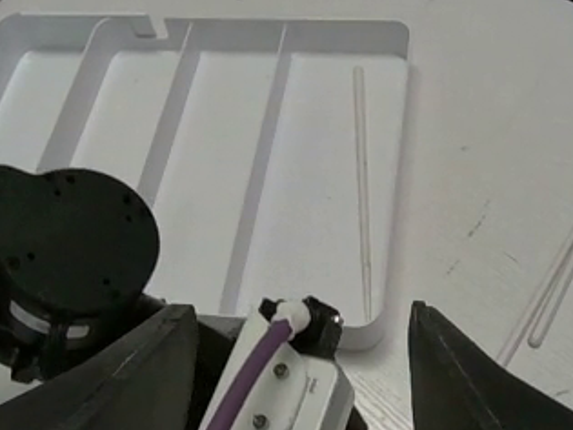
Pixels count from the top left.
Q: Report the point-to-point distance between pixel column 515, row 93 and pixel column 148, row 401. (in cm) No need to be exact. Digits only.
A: 50
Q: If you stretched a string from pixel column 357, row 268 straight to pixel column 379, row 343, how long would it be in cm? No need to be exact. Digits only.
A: 6
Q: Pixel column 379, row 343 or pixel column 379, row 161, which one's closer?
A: pixel column 379, row 343
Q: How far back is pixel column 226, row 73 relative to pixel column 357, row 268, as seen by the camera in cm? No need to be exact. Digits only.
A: 12
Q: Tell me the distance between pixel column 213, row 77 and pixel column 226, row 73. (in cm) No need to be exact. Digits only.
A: 1
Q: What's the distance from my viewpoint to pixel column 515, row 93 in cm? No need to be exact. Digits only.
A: 55
